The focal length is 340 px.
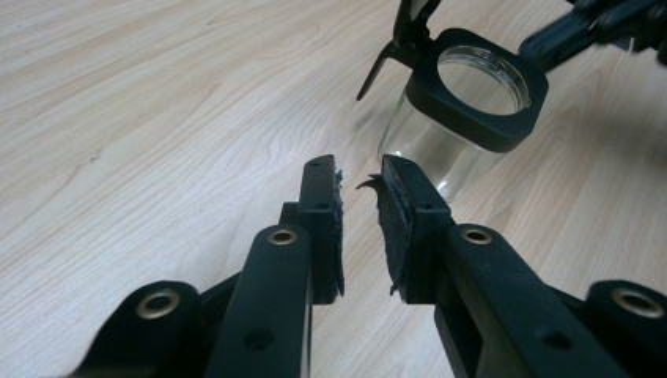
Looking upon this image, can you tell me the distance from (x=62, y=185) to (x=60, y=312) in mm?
80

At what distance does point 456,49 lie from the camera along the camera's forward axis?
0.21m

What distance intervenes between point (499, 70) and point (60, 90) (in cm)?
30.1

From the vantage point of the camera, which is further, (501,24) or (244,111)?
(501,24)

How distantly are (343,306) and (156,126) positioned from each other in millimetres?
179

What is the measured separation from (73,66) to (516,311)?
12.78 inches

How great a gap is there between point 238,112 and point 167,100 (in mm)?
53

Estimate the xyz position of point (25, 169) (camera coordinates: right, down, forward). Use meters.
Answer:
(-0.193, -0.013, 0.212)

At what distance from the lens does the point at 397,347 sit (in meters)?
0.20

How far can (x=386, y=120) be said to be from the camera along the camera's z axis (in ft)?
0.92

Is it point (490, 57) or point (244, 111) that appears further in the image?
point (244, 111)

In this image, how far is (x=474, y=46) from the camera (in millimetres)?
209

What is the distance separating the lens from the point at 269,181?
0.24 metres

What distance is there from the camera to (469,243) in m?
0.07

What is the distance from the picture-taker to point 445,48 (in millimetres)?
204

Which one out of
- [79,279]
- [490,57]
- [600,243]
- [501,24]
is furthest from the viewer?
[501,24]

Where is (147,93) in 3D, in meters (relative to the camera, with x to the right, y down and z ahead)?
(-0.141, -0.072, 0.256)

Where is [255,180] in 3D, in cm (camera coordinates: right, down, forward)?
(-5.3, -0.6, 23.4)

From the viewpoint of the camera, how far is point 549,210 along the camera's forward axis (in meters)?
0.26

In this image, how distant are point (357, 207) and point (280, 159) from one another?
0.212 feet

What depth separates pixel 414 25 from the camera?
0.20m

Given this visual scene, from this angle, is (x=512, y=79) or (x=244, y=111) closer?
(x=512, y=79)

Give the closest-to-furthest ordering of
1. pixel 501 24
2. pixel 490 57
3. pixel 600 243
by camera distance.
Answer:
pixel 490 57, pixel 600 243, pixel 501 24
